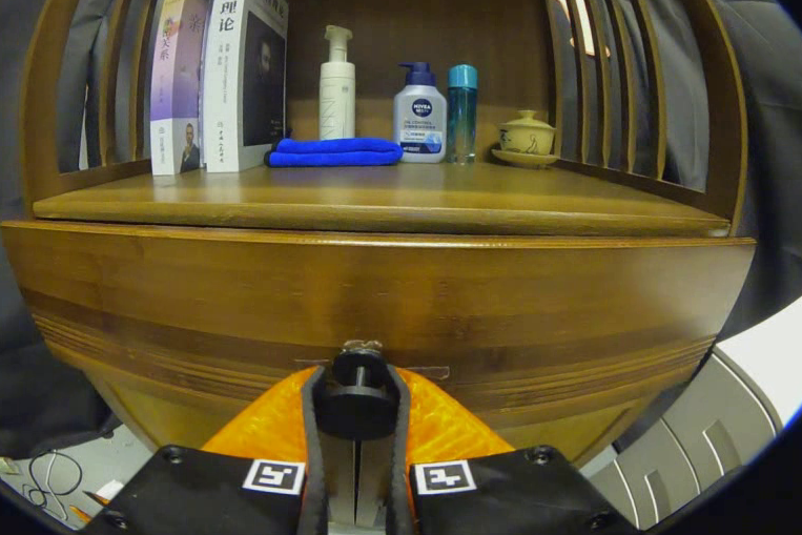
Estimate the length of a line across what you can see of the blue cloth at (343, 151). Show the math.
Real size ≈ 13.6 cm
Endpoints: (268, 153), (401, 151)
Apparent size = √((401 - 268)² + (153 - 151)²) = 133 px
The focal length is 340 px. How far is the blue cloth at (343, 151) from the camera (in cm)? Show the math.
Depth = focal length · real size / apparent size = 340 · 13.6 / 133 = 34.8 cm
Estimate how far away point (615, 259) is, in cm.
15.0
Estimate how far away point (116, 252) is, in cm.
16.5
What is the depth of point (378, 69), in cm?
45.0
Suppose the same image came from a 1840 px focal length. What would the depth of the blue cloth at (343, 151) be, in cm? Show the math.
Depth = focal length · real size / apparent size = 1840 · 13.6 / 133 = 188.2 cm
